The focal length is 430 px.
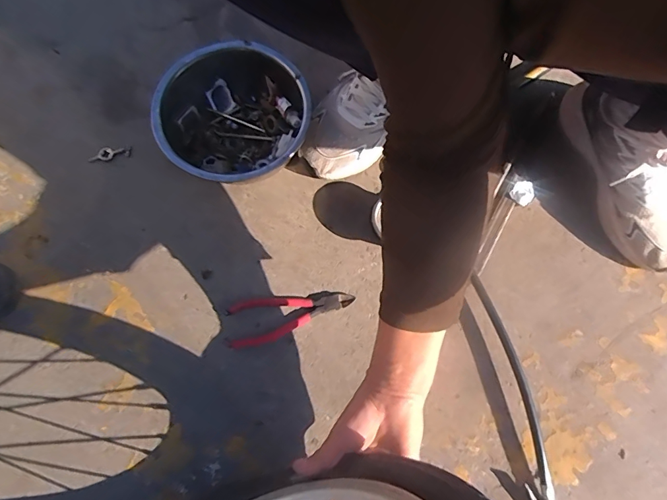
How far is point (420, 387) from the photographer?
0.410 metres

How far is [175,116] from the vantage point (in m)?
0.564

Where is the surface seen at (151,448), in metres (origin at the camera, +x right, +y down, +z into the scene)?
(-0.201, 0.219, 0.500)

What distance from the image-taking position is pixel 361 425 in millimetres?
408

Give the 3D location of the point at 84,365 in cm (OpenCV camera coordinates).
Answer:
(-28.8, 13.3, 52.3)

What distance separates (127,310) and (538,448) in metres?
0.501

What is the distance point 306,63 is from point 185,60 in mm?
169

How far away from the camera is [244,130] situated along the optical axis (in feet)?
1.829

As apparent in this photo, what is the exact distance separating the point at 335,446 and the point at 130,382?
25.7 cm

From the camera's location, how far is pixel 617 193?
511 mm

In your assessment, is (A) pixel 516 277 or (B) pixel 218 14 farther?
(B) pixel 218 14

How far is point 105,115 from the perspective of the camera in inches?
23.88

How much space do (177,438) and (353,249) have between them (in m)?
0.295

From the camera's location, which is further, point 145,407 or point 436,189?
point 145,407

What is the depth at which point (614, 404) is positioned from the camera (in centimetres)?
49.3

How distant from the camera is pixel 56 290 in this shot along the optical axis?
544mm

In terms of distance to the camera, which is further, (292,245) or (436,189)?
(292,245)

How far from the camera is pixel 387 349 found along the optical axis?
41.0 centimetres

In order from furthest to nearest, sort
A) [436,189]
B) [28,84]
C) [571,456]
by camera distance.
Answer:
[28,84] > [571,456] > [436,189]

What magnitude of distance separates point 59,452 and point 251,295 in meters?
0.264

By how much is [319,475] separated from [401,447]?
0.081 m

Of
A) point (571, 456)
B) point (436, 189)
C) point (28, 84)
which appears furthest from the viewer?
point (28, 84)

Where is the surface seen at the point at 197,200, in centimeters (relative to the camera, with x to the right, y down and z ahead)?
(-17.7, -6.6, 57.3)
